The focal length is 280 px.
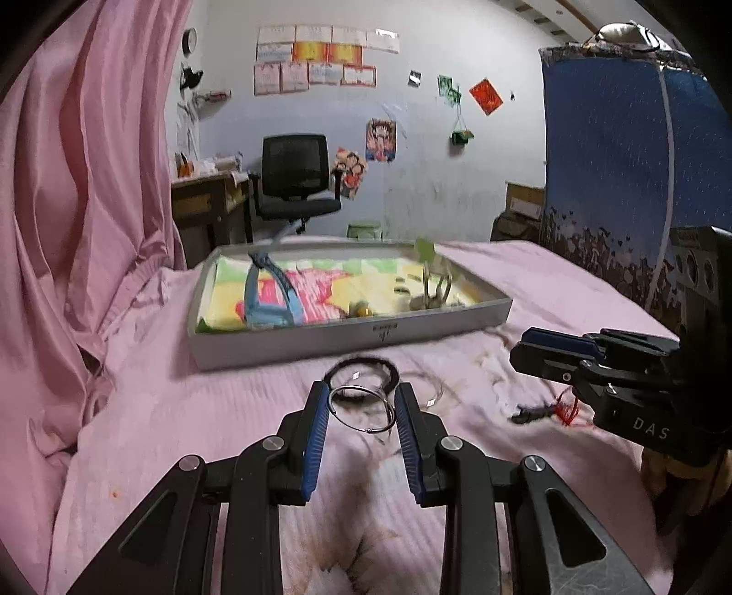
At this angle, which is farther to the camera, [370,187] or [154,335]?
[370,187]

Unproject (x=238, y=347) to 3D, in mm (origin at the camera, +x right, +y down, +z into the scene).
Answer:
(-95, 22, 202)

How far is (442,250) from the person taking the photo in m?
0.65

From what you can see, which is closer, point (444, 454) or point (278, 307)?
point (444, 454)

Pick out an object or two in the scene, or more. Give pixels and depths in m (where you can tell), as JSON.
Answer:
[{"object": "large thin silver hoop", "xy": [361, 407]}, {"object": "pink curtain", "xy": [91, 160]}, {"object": "blue hair clip", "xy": [268, 294], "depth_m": 0.332}, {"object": "grey tray", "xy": [347, 342], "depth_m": 0.237}, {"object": "pink sheet", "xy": [182, 412], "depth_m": 0.157}, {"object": "black hair band", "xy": [361, 369]}]

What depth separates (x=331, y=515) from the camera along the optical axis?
104 mm

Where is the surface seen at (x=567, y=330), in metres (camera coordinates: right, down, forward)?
(0.274, 0.016, 0.301)

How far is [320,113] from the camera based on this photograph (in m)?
1.69

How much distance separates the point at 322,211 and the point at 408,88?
4.637 feet

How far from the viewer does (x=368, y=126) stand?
6.020ft

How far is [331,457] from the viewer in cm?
13.2

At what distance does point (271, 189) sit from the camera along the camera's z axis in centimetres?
168.7

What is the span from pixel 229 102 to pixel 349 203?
1.28m

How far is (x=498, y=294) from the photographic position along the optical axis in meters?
0.33

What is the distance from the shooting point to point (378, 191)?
212.4 centimetres

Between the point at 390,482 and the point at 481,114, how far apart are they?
115.63 inches

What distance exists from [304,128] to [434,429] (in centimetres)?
223.0

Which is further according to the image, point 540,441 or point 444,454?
point 540,441
